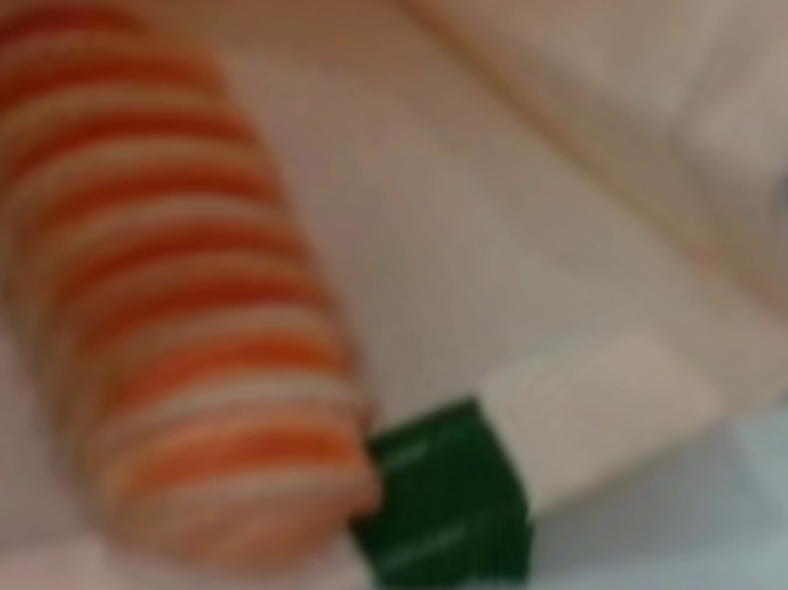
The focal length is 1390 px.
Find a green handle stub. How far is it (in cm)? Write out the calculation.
Position in the image: (447, 498)
Edge pixels: (374, 511), (522, 486)
Span in the image = sqrt((522 - 374)^2 + (511 - 486)^2) = 150 px
Real span: about 3.2 cm
Distance = focal length * real span / span in the image = 1390 * 3.2 / 150 = 29.7 cm
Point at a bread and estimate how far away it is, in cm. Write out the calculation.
Position in the image: (158, 288)
Edge pixels: (20, 348), (300, 226)
Span in the image = sqrt((300 - 20)^2 + (348 - 226)^2) = 305 px
Real span: about 6.6 cm
Distance = focal length * real span / span in the image = 1390 * 6.6 / 305 = 30.1 cm
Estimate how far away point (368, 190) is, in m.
0.364
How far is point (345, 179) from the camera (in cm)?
36.3
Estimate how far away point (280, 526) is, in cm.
27.5
